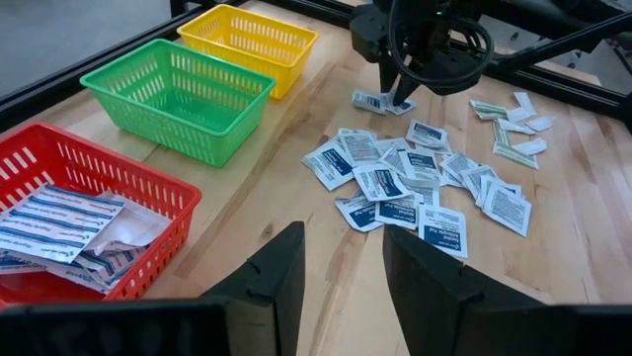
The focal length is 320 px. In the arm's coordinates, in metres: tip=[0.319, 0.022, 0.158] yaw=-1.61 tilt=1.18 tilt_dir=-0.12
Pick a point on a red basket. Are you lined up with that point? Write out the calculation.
Red basket: pixel (46, 156)
Spot straight below the gripper: below the picture
Gap right in the picture ≈ -0.211 m
Gap up in the picture ≈ 0.133 m
Picture right, in the arm's axes = (cos(yaw), sin(yaw)) = (cos(-1.61), sin(-1.61)) = (-0.039, -0.999)
Picture up, in the arm's axes = (-sin(yaw), cos(yaw)) = (0.999, -0.039)
Move = gap right * picture right + gap up * picture up = -0.211 * (-0.039, -0.999) + 0.133 * (0.999, -0.039) = (0.141, 0.206) m
Goal = tip + move = (0.319, 0.022) + (0.141, 0.206) = (0.460, 0.228) m
Length of the move = sqrt(0.141^2 + 0.206^2) = 0.250 m
Lined up (within 0.02 m)? 0.250 >= 0.02, so no
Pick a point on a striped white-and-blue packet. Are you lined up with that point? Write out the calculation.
Striped white-and-blue packet: pixel (57, 219)
Spot straight below the gripper: below the picture
Gap right in the picture ≈ -0.174 m
Gap up in the picture ≈ 0.077 m
Picture right, in the arm's axes = (cos(yaw), sin(yaw)) = (cos(-1.61), sin(-1.61)) = (-0.039, -0.999)
Picture up, in the arm's axes = (-sin(yaw), cos(yaw)) = (0.999, -0.039)
Move = gap right * picture right + gap up * picture up = -0.174 * (-0.039, -0.999) + 0.077 * (0.999, -0.039) = (0.084, 0.171) m
Goal = tip + move = (0.319, 0.022) + (0.084, 0.171) = (0.403, 0.193) m
Length of the move = sqrt(0.084^2 + 0.171^2) = 0.191 m
Lined up (within 0.02 m)? 0.191 >= 0.02, so no
